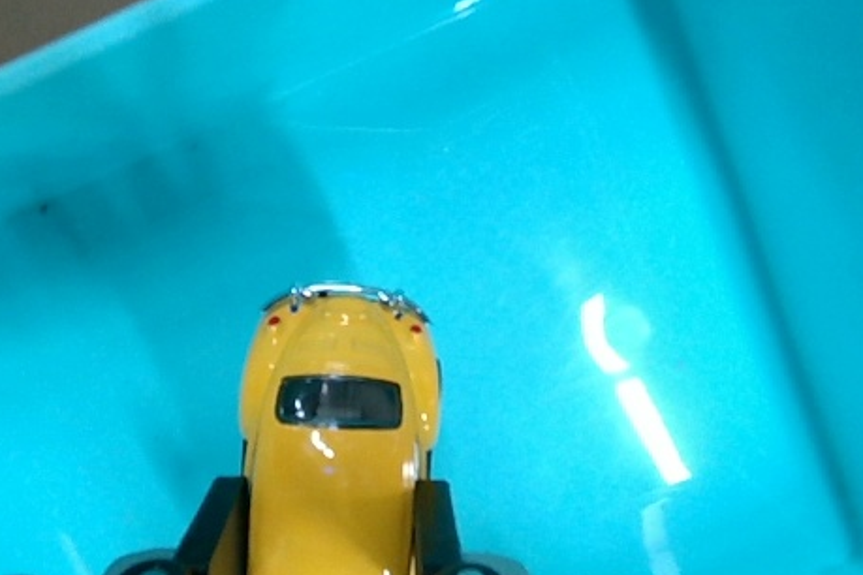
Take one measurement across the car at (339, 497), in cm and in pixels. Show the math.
True span ≈ 3.4 cm
Edges: (251, 492), (413, 502)
Span in the image = √((413 − 251)² + (502 − 492)²) = 162 px
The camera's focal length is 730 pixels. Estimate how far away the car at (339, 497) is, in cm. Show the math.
Distance = focal length × true span / span in the image = 730 × 3.4 / 162 = 15.3 cm
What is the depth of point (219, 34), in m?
0.14
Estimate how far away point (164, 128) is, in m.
0.20
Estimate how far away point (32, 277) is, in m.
0.22
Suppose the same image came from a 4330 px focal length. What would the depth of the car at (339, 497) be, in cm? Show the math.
Distance = focal length × true span / span in the image = 4330 × 3.4 / 162 = 90.9 cm
